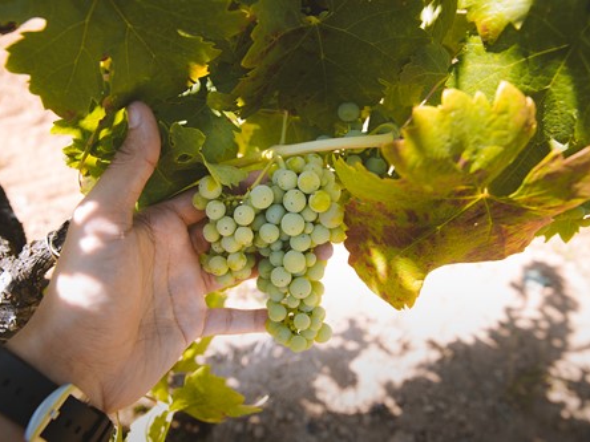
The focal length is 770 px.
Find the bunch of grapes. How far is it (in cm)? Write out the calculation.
Pixel: (278, 242)
Opposite edges: (271, 167), (296, 351)
Apparent span = √((296 - 271)² + (351 - 167)²) = 186 px
Real span ≈ 11.7 cm
Distance = focal length · real span / apparent span = 770 · 11.7 / 186 = 48.4 cm
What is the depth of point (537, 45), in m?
0.414
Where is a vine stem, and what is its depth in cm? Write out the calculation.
Pixel: (312, 147)
Opposite edges: (223, 162), (393, 136)
Apparent span = √((393 - 223)² + (162 - 136)²) = 172 px
Real span ≈ 10.0 cm
Distance = focal length · real span / apparent span = 770 · 10.0 / 172 = 44.8 cm
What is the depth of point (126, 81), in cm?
44.1
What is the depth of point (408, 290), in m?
0.478
